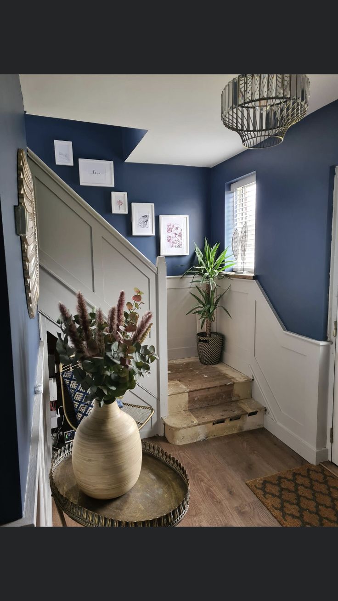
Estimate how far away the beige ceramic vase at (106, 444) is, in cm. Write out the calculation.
Edges: (106, 404), (106, 499)
Real size ≈ 25.0 cm
Apparent size = 499 - 404 = 95 px
Focal length ≈ 350 px
Distance from the camera = focal length · real size / apparent size = 350 · 25.0 / 95 = 92.1 cm
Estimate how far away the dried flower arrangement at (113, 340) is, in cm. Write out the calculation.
Edges: (120, 292), (120, 398)
Real size ≈ 27.2 cm
Apparent size = 398 - 292 = 106 px
Distance from the camera = focal length · real size / apparent size = 350 · 27.2 / 106 = 89.8 cm
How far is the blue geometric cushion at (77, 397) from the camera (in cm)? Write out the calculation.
Edges: (64, 369), (80, 422)
Real size ≈ 39.8 cm
Apparent size = √((80 - 64)² + (422 - 369)²) = 55 px
Distance from the camera = focal length · real size / apparent size = 350 · 39.8 / 55 = 253.3 cm
